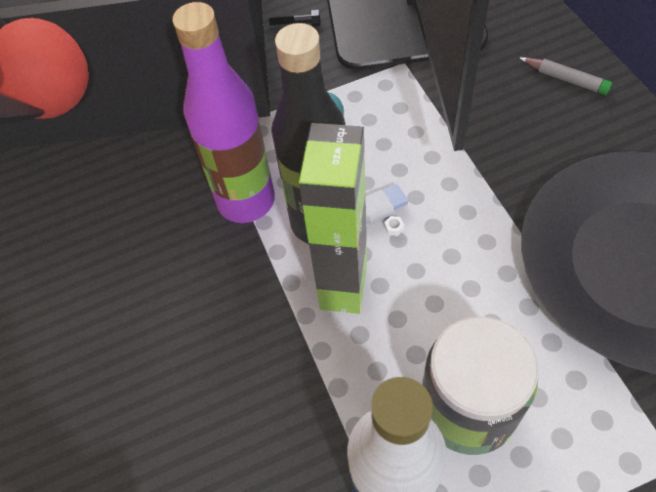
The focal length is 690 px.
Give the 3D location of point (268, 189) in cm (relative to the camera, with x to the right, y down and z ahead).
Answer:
(-5.7, -5.4, 66.1)

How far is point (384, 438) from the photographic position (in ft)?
1.145

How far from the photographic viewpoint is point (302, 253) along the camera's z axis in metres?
0.655

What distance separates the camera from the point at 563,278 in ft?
2.020

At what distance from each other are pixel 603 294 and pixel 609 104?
0.224 m

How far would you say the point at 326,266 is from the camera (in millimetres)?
549

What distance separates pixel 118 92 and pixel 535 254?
433 millimetres

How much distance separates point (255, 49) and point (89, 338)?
1.028ft

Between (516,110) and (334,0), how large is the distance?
10.12 inches

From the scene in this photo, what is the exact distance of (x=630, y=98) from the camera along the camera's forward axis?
726 mm

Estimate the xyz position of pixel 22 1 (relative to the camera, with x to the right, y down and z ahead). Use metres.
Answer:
(-0.388, -0.311, 0.862)

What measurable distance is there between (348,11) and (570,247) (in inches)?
14.89

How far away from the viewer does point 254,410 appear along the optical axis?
0.581 meters

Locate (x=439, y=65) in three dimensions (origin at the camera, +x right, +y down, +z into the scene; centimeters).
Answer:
(9.9, -16.1, 61.8)

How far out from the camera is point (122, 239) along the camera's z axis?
0.675 metres

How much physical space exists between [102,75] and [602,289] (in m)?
0.508

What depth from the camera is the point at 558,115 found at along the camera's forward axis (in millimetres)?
720

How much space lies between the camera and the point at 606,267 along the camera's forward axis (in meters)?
0.624
